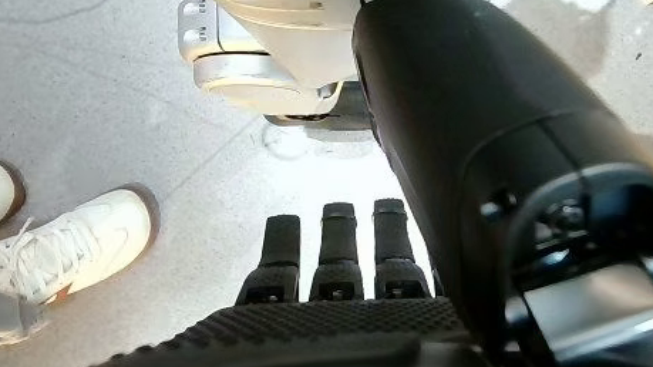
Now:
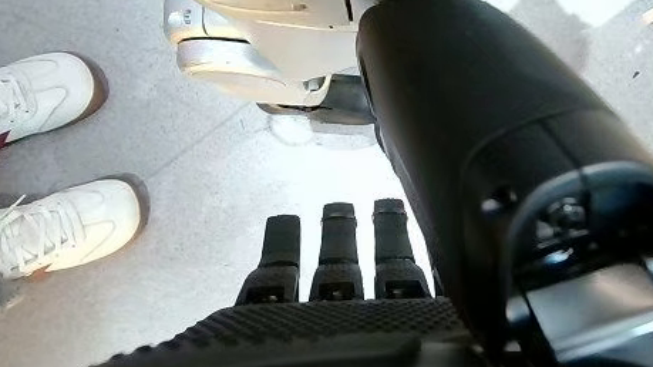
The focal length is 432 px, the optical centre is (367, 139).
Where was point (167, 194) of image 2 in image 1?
[182, 214]
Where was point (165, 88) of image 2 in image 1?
[174, 109]
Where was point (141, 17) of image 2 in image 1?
[145, 42]
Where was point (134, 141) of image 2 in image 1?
[147, 164]
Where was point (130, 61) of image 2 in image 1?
[137, 86]
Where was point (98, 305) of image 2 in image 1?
[123, 330]
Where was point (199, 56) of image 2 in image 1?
[215, 71]
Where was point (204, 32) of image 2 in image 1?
[219, 47]
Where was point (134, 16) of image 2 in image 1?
[138, 41]
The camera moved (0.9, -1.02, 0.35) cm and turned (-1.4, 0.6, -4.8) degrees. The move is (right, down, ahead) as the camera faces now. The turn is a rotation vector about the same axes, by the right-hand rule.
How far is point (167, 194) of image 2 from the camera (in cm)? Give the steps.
Same point in image 1: (182, 214)
Lens distortion: small
Corrected for the turn = (182, 214) rotated by (1.4, -0.6, 4.8) degrees = (172, 188)
Shift in y = 188 - 194 = -6 px, too small to triangulate
Depth ≈ 73.2 cm
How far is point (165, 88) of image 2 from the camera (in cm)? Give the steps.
Same point in image 1: (174, 109)
Lens distortion: small
Corrected for the turn = (174, 109) rotated by (1.4, -0.6, 4.8) degrees = (172, 82)
Shift in x = 172 - 165 = 7 px, too small to triangulate
Depth ≈ 74.0 cm
